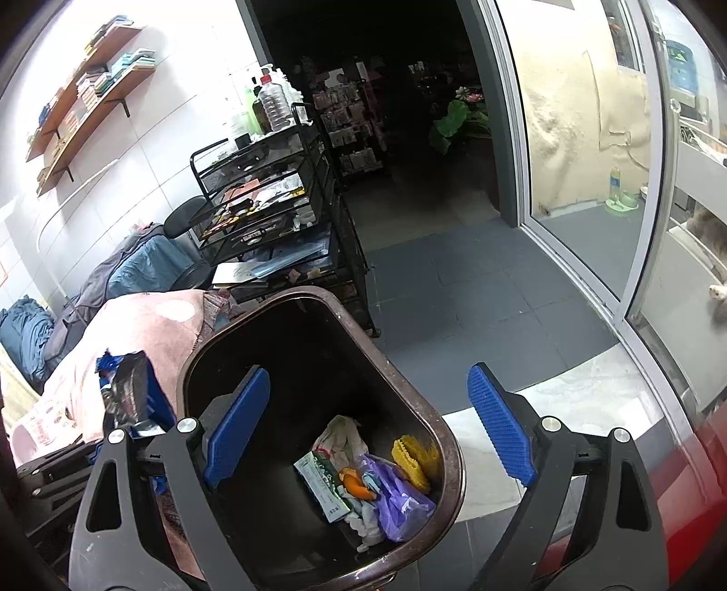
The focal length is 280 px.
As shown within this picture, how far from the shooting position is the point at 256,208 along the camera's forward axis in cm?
60.4

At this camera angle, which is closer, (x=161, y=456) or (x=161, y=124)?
(x=161, y=456)

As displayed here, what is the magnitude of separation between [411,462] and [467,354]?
646mm

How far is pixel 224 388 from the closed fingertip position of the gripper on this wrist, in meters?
0.273

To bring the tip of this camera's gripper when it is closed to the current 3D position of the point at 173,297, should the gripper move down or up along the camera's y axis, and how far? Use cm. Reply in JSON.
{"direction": "up", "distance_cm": 3.1}

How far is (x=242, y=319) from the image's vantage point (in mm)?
309

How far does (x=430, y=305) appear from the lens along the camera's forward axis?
1.161 metres

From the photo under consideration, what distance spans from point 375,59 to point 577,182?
2496mm

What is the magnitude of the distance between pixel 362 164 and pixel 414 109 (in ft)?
3.055

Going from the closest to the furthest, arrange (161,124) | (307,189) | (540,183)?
(307,189), (161,124), (540,183)

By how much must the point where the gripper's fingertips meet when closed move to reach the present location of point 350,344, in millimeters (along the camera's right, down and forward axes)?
(-19, 12, 135)

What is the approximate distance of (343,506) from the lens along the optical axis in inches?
12.74

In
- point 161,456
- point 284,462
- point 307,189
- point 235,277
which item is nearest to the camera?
point 161,456

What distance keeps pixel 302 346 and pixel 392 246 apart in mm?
1327

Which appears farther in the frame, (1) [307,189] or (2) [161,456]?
(1) [307,189]

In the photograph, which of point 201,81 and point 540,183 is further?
point 540,183

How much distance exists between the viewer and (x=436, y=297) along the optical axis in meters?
1.187

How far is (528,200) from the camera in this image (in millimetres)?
1233

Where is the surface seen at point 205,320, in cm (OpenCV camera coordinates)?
(-26.1, 4.2, 39.1)

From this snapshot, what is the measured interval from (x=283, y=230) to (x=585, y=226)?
146.6 cm

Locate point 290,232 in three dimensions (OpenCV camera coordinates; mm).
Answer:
(-188, -147, 639)

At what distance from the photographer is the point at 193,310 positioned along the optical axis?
1.267ft

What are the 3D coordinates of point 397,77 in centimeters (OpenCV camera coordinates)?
(32.1, -241.2, 242.1)

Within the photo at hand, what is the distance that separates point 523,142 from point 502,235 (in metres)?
0.533

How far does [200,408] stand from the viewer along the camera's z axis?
24.9 cm

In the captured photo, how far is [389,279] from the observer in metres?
1.378

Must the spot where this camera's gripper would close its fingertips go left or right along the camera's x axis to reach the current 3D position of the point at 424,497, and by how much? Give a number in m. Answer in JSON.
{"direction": "right", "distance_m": 0.075}
